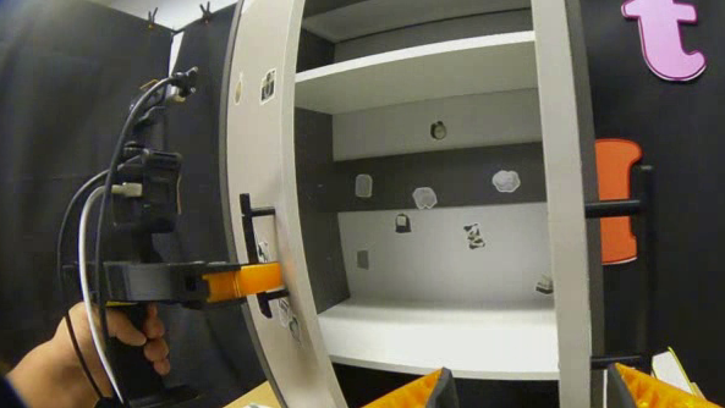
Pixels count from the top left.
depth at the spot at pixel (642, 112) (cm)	64
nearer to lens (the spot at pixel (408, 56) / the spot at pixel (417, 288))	spot at pixel (408, 56)
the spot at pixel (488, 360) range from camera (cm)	49
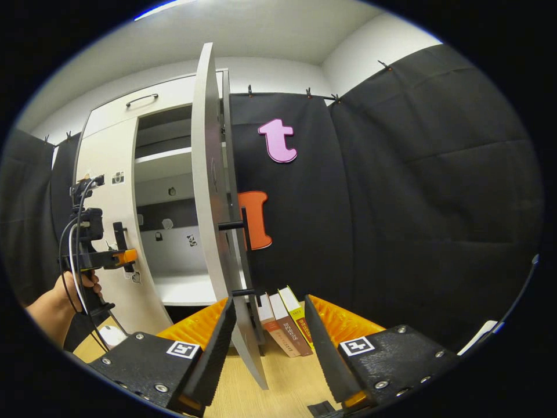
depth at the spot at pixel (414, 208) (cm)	64
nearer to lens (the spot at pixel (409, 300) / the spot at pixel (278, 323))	spot at pixel (278, 323)
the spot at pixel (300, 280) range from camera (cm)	87
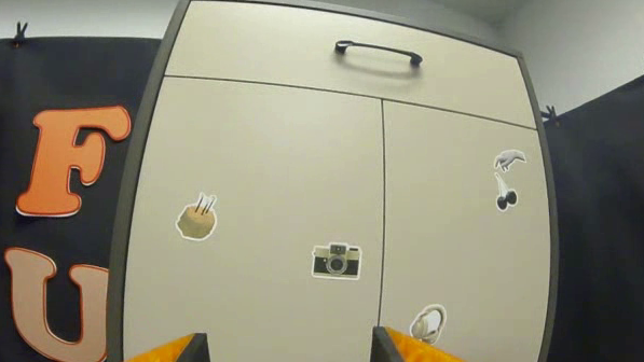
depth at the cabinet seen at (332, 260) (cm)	32
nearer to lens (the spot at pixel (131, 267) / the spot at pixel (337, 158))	spot at pixel (131, 267)
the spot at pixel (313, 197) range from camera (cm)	34
